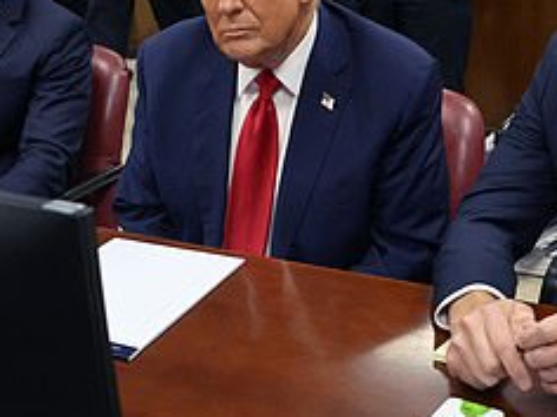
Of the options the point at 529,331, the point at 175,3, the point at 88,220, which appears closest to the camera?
the point at 88,220

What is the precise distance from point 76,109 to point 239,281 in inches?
36.3

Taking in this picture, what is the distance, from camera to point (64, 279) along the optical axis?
66 centimetres

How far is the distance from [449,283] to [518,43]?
2.96 meters

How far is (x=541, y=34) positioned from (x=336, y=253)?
8.57 ft

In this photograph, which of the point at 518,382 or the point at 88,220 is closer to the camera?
the point at 88,220

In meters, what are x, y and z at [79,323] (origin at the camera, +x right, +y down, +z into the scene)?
(-0.13, 0.07, 0.67)

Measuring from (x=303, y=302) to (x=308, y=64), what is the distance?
533 millimetres

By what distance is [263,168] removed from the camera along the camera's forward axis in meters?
1.83

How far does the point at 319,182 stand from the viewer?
1.78 m

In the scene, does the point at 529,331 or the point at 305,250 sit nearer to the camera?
the point at 529,331

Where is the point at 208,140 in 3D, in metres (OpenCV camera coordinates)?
(-0.12, -0.12, 1.85)

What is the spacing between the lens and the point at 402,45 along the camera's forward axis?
184 cm

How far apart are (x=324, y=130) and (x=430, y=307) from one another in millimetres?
474

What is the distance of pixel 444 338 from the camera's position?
1.35 metres

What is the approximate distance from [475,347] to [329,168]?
626 millimetres

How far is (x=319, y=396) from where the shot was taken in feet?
4.00

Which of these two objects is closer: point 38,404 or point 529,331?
point 38,404

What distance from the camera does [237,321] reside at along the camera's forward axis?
55.0 inches

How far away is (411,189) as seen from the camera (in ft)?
5.88

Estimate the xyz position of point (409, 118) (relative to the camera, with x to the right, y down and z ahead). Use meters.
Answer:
(0.23, -0.16, 1.78)

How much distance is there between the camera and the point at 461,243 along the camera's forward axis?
1493 millimetres

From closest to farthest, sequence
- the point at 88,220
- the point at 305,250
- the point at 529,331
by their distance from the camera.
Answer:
1. the point at 88,220
2. the point at 529,331
3. the point at 305,250
